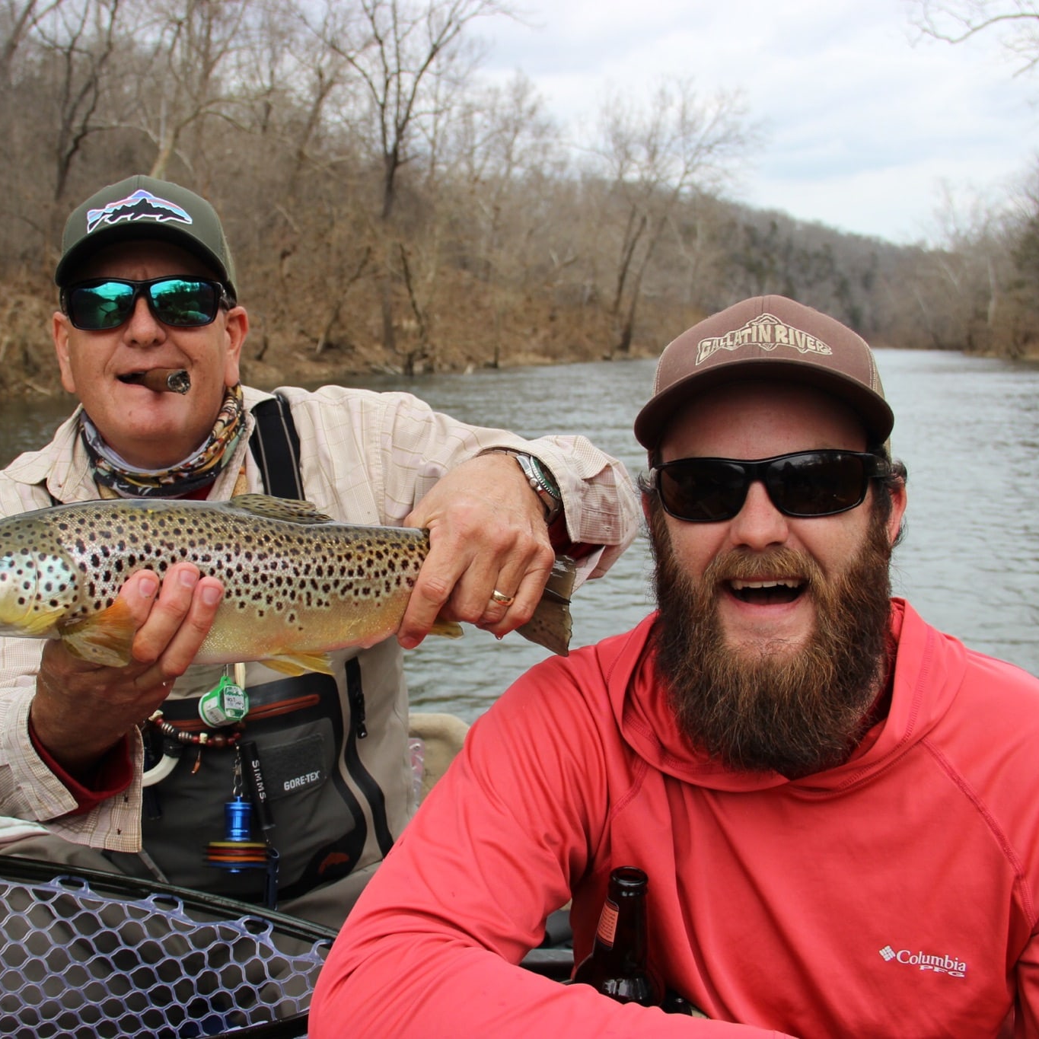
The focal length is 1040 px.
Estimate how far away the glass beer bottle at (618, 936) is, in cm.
200.4
